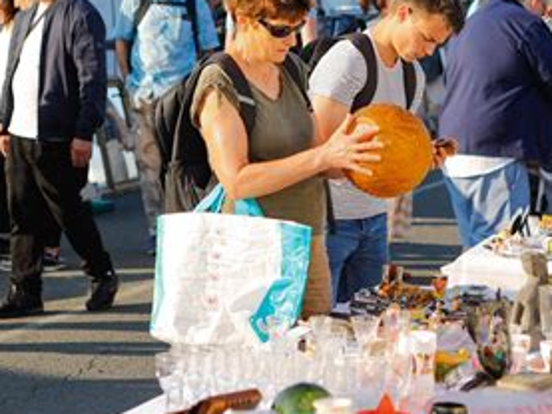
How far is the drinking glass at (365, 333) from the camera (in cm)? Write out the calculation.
Opposite edges: (366, 314), (365, 348)
True size ≈ 8.5 cm
Size in pixels = √((366 − 365)² + (348 − 314)²) = 34 px
Focal length ≈ 1430 px
Depth = focal length × true size ÷ size in pixels = 1430 × 8.5 ÷ 34 = 357.5 cm
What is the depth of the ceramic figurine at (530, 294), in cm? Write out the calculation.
Opposite edges: (540, 252), (530, 349)
True size ≈ 26.8 cm
Size in pixels = √((540 − 530)² + (349 − 252)²) = 98 px
Depth = focal length × true size ÷ size in pixels = 1430 × 26.8 ÷ 98 = 391.1 cm
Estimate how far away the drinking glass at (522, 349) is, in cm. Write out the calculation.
Opposite edges: (521, 331), (521, 372)
True size ≈ 10.2 cm
Size in pixels = 372 − 331 = 41 px
Depth = focal length × true size ÷ size in pixels = 1430 × 10.2 ÷ 41 = 355.8 cm
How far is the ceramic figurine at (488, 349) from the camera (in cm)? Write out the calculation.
Opposite edges: (488, 300), (487, 385)
True size ≈ 20.8 cm
Size in pixels = √((488 − 487)² + (385 − 300)²) = 85 px
Depth = focal length × true size ÷ size in pixels = 1430 × 20.8 ÷ 85 = 349.9 cm
